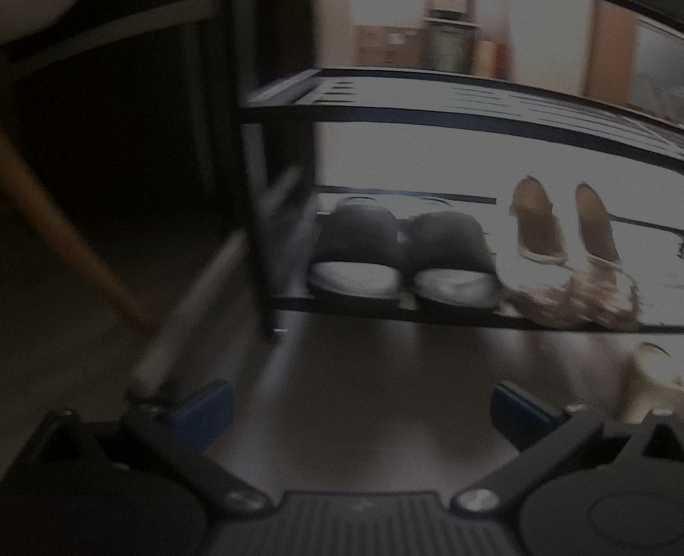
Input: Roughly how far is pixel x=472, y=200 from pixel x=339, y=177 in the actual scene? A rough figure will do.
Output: 12 in
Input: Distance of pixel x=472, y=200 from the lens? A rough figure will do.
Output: 25 in
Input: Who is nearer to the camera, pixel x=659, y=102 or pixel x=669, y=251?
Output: pixel x=669, y=251
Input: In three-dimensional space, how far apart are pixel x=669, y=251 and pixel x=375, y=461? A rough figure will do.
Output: 29 in
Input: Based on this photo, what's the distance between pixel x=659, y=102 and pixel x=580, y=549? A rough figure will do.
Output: 120 in
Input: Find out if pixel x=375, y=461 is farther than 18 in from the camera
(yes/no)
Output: no
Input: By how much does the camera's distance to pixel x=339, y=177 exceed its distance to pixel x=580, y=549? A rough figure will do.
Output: 32 in
